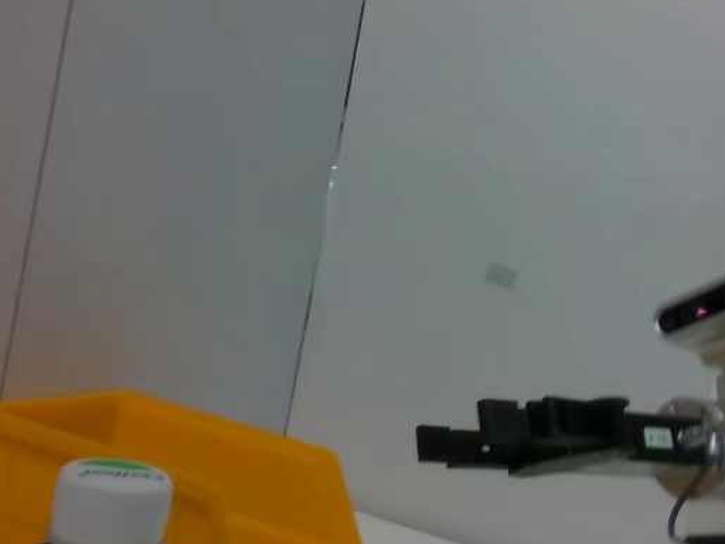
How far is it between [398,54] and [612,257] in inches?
11.78

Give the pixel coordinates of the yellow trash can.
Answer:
[231, 489]

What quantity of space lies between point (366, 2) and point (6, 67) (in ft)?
1.582

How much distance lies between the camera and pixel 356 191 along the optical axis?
35.54 inches

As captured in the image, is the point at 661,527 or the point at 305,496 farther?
the point at 661,527

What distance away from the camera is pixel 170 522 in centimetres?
47.2

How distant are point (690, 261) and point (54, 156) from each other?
546 mm

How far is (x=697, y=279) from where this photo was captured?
0.780 m

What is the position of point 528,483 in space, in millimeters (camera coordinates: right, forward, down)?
(159, 830, 203)

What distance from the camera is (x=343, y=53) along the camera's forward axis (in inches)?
35.26

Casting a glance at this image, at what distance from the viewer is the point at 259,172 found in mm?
781

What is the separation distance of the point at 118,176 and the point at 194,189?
0.094 metres

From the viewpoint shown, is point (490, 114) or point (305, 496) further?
point (490, 114)

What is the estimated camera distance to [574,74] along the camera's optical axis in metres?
0.824

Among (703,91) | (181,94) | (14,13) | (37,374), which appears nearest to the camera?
(14,13)

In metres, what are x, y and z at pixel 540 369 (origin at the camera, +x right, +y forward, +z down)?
(0.170, 0.828, 0.093)

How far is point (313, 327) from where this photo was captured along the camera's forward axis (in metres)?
0.916

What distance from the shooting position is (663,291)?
790 mm
